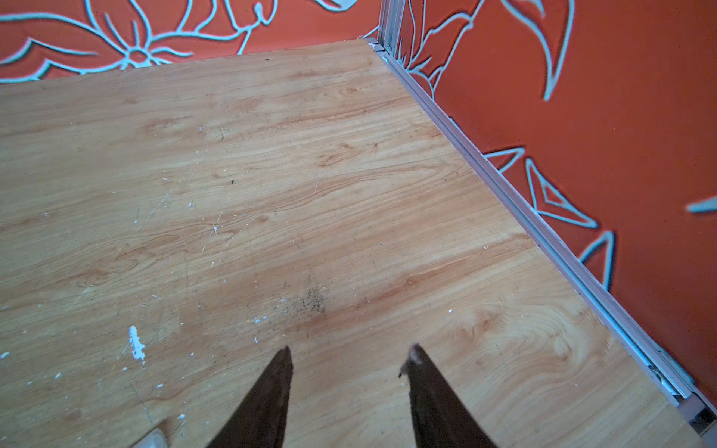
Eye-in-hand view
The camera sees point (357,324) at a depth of 8.3 inches.
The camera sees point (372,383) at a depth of 7.5 inches.
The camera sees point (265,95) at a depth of 14.9 inches.
